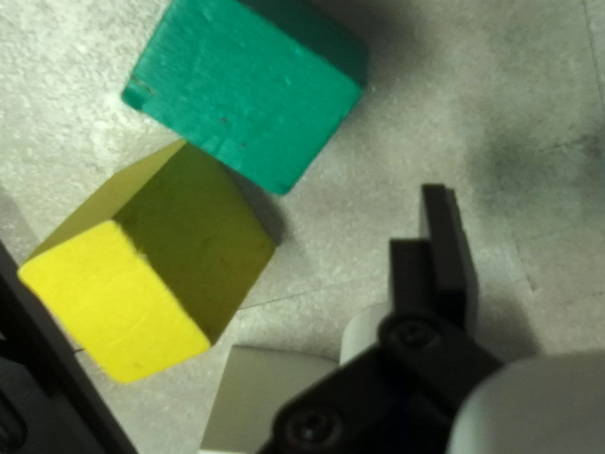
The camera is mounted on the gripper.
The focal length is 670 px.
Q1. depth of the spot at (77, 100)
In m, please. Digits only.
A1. 0.177

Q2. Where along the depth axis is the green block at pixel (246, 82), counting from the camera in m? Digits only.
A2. 0.134

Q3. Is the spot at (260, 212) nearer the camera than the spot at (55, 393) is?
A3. Yes

